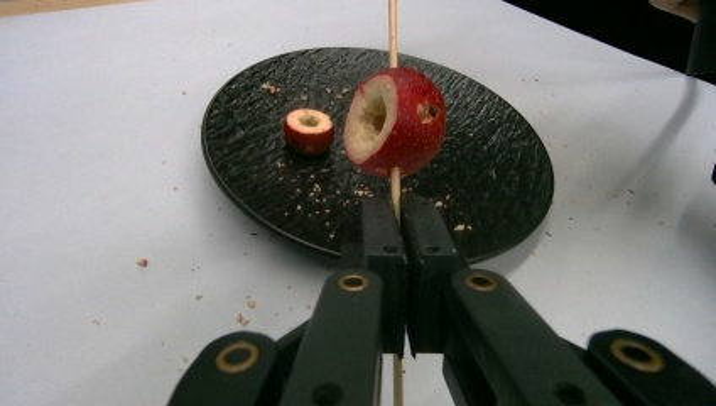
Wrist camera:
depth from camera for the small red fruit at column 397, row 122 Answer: Approx. 8.1 centimeters
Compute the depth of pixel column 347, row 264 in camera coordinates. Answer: Approx. 8.2 centimeters
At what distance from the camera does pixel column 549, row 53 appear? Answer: Approx. 41.0 centimeters
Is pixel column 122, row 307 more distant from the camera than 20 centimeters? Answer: No
